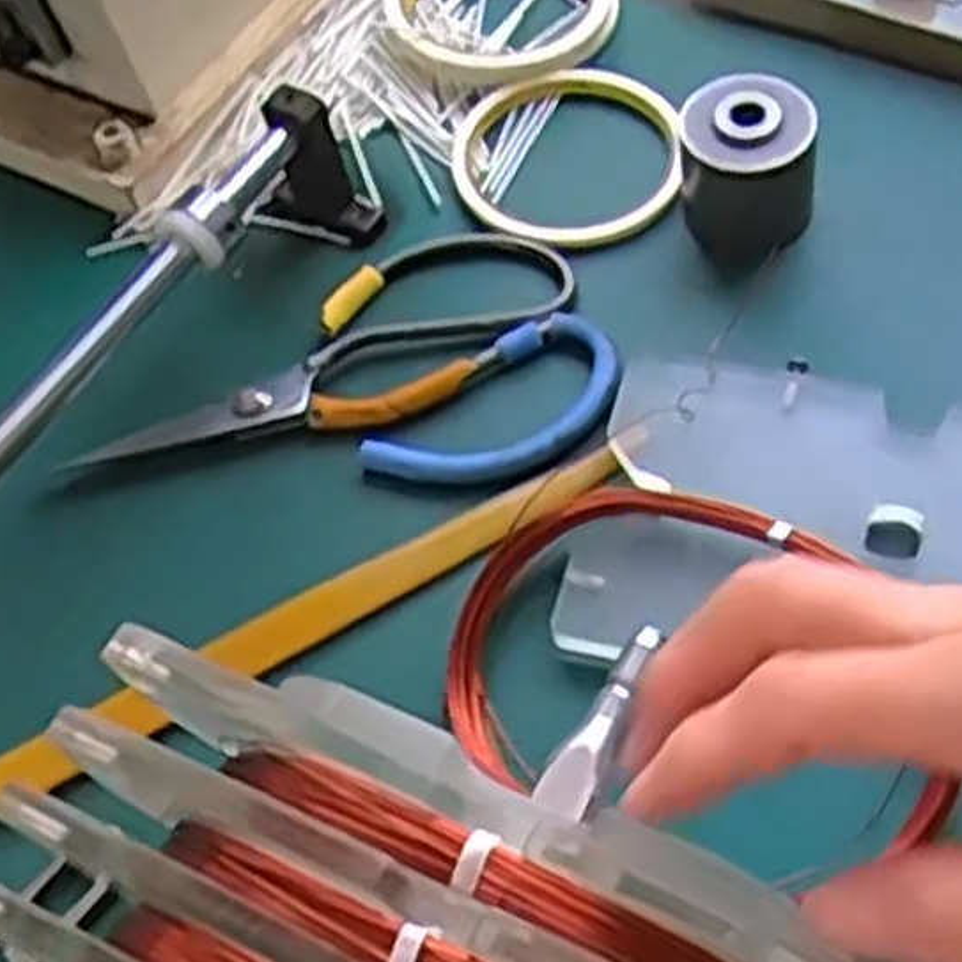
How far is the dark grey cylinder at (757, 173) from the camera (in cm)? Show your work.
Endpoints: (748, 73), (748, 270)
Actual span ≈ 7.0 cm
Span in the image = 270 − 73 = 197 px
Focal length ≈ 1380 px
Depth = focal length × actual span ÷ span in the image = 1380 × 7.0 ÷ 197 = 49.0 cm
